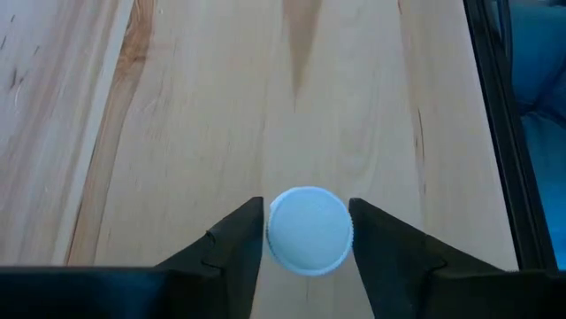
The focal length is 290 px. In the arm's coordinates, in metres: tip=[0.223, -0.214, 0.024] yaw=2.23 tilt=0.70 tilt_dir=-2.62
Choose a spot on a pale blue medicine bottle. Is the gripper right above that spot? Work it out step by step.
Pale blue medicine bottle: at (309, 231)
Where the gripper would land: (311, 211)
Error right in the image ≈ -0.005 m
Error up in the image ≈ -0.010 m
Image right, in the arm's axes = (cos(yaw), sin(yaw)) = (cos(2.23), sin(2.23)) = (-0.612, 0.790)
Image up, in the arm's axes = (-sin(yaw), cos(yaw)) = (-0.790, -0.612)
Move = error right · image right + error up · image up = -0.005 · (-0.612, 0.790) + (-0.010) · (-0.790, -0.612) = (0.011, 0.002) m
New position = tip + move = (0.223, -0.214) + (0.011, 0.002) = (0.234, -0.212) m
Length of the move = √(0.011² + 0.002²) = 0.011 m
Lined up (within 0.02 m)? 0.011 < 0.02, so yes
